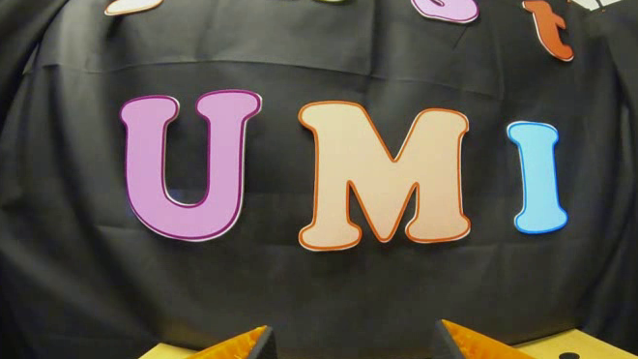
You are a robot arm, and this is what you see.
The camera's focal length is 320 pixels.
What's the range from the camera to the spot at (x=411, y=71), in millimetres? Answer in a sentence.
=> The depth of the spot at (x=411, y=71) is 592 millimetres.
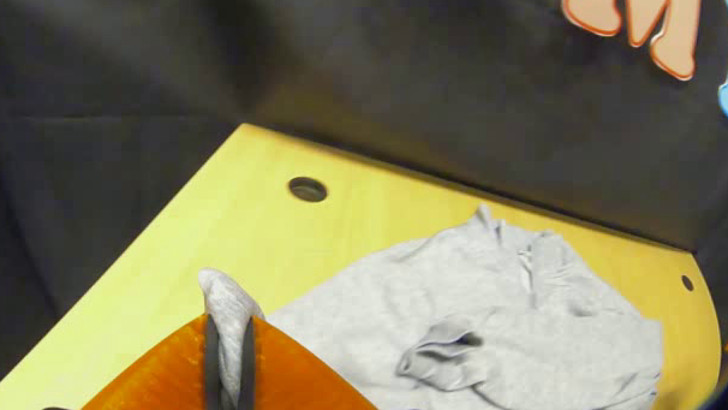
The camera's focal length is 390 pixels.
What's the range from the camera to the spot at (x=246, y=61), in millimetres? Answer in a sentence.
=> The depth of the spot at (x=246, y=61) is 443 millimetres.
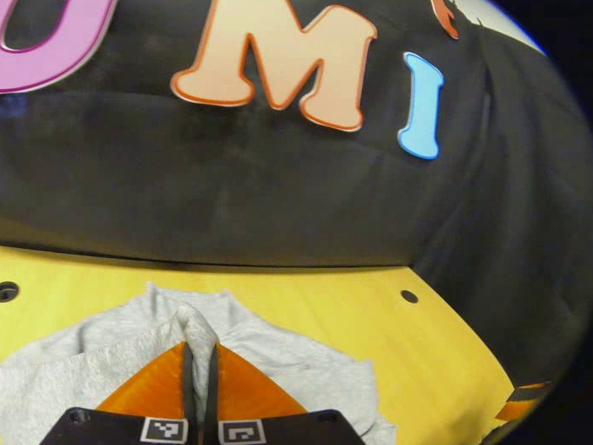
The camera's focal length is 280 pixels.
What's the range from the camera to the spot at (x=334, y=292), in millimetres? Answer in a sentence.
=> The depth of the spot at (x=334, y=292) is 533 millimetres.
